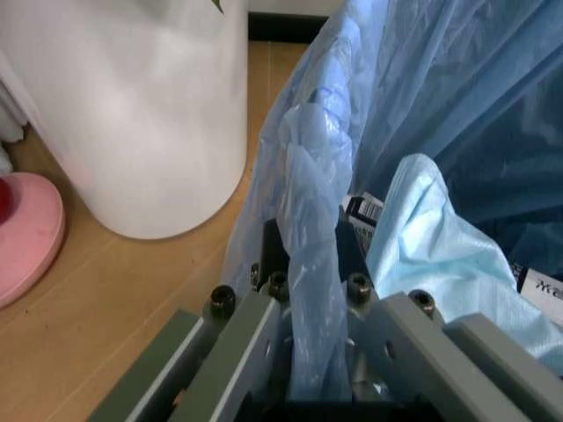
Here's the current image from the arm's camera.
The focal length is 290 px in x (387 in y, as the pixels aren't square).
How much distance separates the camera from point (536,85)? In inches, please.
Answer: Roughly 6.5 inches.
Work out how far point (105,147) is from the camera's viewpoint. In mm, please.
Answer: Roughly 361 millimeters.
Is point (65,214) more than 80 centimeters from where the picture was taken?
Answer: No.
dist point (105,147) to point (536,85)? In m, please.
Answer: Roughly 0.423 meters.
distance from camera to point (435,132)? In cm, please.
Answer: Roughly 19.9 centimeters.
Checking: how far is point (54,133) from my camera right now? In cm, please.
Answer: Roughly 36.8 centimeters.
